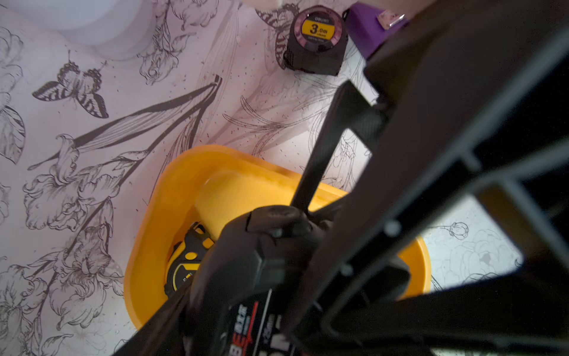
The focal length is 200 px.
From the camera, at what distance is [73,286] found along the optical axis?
0.750ft

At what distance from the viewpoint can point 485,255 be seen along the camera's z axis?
23.3 cm

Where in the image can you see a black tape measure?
(246,262)

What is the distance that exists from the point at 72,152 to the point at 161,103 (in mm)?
119

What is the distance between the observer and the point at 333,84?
246mm

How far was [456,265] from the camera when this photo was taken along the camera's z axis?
0.23 metres

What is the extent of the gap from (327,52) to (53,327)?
41.4 centimetres

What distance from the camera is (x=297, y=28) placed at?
20.5cm

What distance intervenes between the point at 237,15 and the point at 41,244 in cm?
34.8

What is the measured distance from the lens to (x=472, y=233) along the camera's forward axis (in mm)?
234

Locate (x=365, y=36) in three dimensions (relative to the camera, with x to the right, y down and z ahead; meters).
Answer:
(0.099, -0.144, 0.221)

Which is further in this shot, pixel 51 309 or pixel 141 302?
pixel 51 309

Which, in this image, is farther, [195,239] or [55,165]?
[55,165]

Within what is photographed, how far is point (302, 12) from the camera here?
7.93 inches

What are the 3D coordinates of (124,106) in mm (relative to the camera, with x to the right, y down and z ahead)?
(-185, -78, 243)

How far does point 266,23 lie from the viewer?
0.25 m

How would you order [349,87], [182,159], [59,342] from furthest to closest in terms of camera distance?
1. [59,342]
2. [182,159]
3. [349,87]

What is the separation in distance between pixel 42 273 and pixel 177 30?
31.2 centimetres
